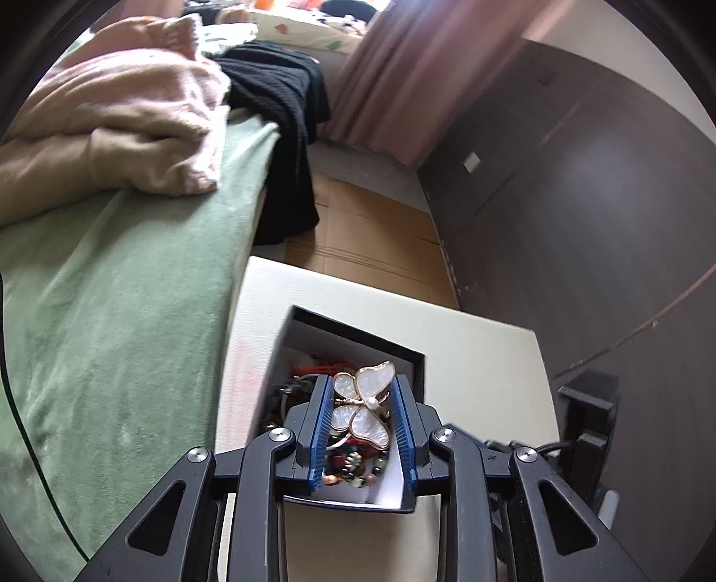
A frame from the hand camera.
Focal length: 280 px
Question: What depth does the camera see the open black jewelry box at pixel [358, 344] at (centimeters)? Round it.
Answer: 18 centimeters or so.

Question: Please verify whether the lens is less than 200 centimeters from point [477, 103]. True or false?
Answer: True.

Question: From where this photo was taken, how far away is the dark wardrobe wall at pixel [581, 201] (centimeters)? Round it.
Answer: Roughly 57 centimeters.

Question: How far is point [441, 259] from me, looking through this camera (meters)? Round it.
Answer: The depth is 1.13 meters.

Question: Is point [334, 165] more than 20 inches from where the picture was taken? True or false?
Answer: True.

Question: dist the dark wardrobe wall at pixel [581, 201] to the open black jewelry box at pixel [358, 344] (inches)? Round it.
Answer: Roughly 33 inches in a straight line.

